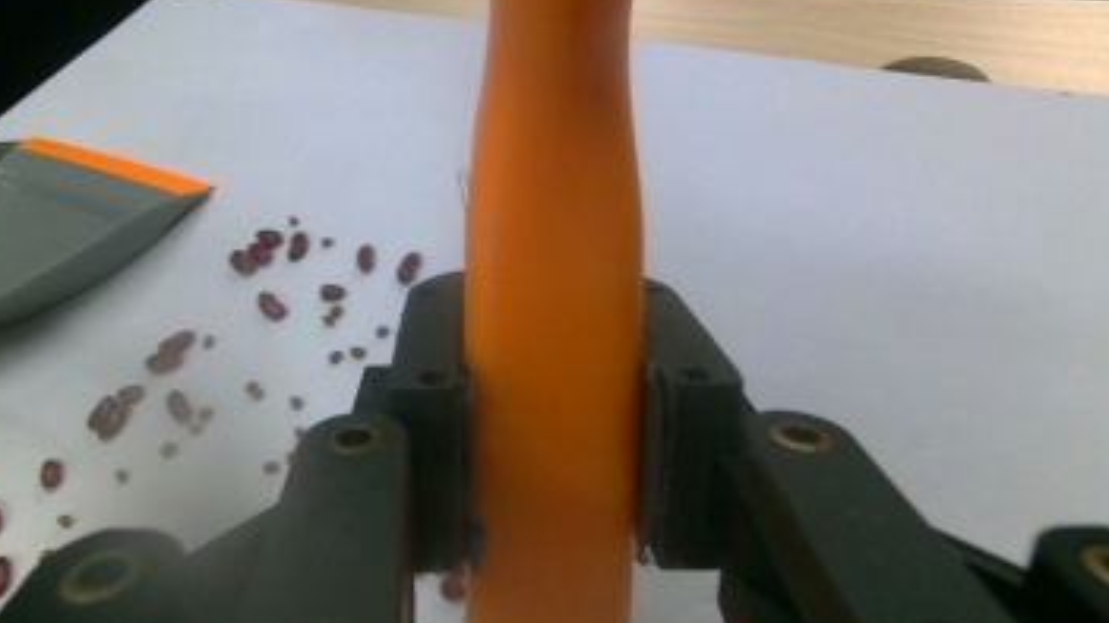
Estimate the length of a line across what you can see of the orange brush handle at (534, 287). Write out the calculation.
True size ≈ 2.1 cm
Edge pixels: (465, 287), (639, 288)
Size in the image = sqrt((639 - 465)^2 + (288 - 287)^2) = 174 px
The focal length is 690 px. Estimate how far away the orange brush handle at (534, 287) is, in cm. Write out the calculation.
Depth = focal length * true size / size in the image = 690 * 2.1 / 174 = 8.3 cm
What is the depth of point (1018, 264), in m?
0.231
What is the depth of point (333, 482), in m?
0.064
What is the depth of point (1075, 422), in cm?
19.6
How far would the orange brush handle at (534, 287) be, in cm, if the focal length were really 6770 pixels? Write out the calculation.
Depth = focal length * true size / size in the image = 6770 * 2.1 / 174 = 81.7 cm
